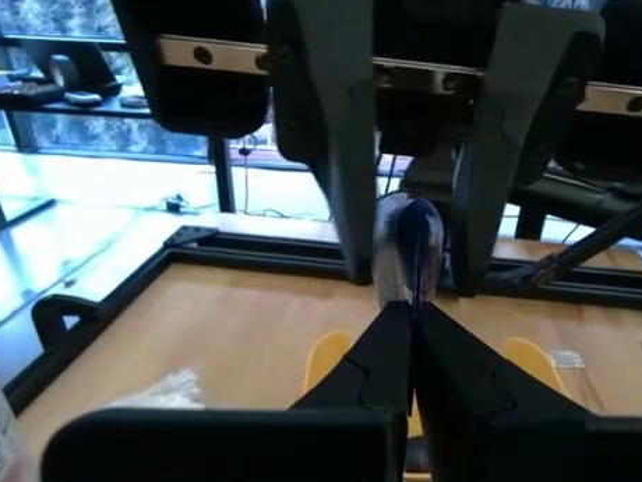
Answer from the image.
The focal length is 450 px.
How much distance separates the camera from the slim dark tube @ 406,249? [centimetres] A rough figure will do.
11 centimetres
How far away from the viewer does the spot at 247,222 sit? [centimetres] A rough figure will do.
76 centimetres
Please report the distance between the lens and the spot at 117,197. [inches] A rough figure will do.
121 inches
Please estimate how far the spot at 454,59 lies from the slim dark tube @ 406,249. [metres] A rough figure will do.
0.07 metres
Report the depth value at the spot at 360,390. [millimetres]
63 millimetres
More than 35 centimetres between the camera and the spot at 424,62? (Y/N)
N
